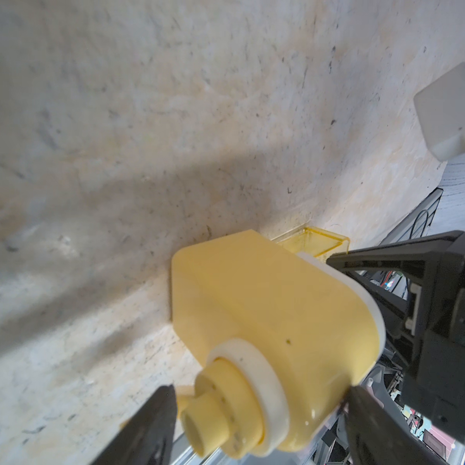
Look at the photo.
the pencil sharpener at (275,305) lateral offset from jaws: 0.01 meters right
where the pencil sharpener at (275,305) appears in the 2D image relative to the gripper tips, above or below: above
